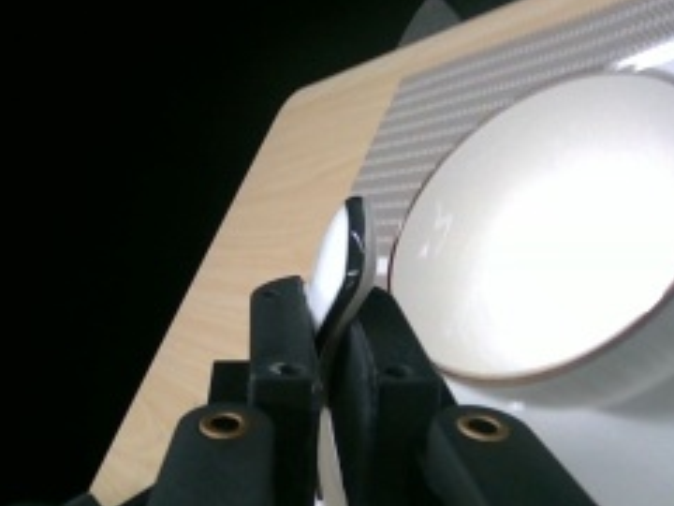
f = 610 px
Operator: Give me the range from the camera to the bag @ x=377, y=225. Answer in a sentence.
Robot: I don't see the bag anywhere in the frame.
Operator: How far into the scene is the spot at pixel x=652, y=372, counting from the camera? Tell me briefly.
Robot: 0.179m or so.
